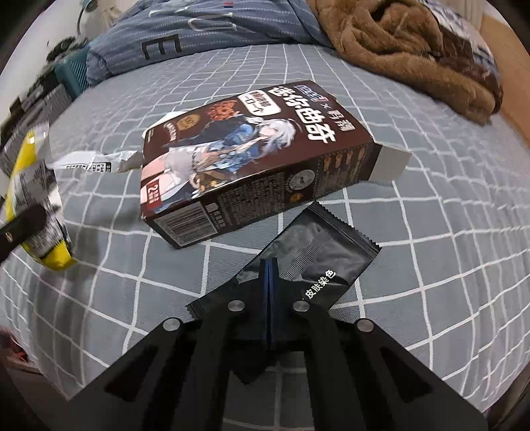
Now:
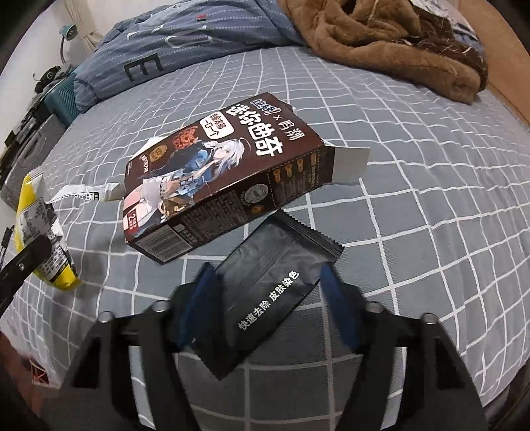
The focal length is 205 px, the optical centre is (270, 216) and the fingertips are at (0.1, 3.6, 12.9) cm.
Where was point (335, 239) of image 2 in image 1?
[372, 238]
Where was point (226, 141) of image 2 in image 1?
[272, 120]
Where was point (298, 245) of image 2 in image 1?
[335, 242]
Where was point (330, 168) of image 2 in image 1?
[371, 166]
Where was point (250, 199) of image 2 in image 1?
[294, 185]
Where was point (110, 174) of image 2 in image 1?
[119, 146]
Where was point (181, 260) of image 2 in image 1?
[202, 247]
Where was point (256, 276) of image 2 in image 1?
[292, 273]
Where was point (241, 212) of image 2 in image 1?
[280, 199]
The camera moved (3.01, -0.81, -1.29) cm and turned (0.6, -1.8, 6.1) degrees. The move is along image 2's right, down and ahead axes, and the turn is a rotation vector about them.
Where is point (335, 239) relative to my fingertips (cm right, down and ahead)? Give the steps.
In image 1: (372, 238)
Lens distortion: too large to triangulate
Depth by eye ≈ 14.0 cm
Right of the camera ≈ 4.7 cm
Down from the camera ≈ 1.7 cm
Offset = (right, down, depth) − fingertips = (4.7, 1.7, 14.0) − (0.1, 3.6, 12.9) = (4.6, -1.9, 1.1) cm
Between the fingers? no
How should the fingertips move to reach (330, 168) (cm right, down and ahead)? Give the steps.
In image 1: (371, 166)
Lens distortion: too large to triangulate
Depth by eye ≈ 14.9 cm
Right of the camera ≈ 4.6 cm
Down from the camera ≈ -3.6 cm
Offset = (right, down, depth) − fingertips = (4.6, -3.6, 14.9) − (0.1, 3.6, 12.9) = (4.5, -7.2, 2.0) cm
Between the fingers? no
